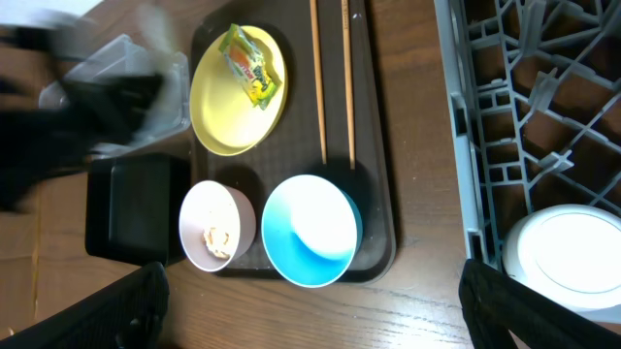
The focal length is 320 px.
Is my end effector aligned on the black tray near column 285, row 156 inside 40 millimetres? no
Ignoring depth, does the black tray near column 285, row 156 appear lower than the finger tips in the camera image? no
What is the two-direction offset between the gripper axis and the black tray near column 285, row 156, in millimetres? left: 31 millimetres; down: 81 millimetres
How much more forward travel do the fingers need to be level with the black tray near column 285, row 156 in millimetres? around 314 millimetres
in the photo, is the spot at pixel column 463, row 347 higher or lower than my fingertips lower
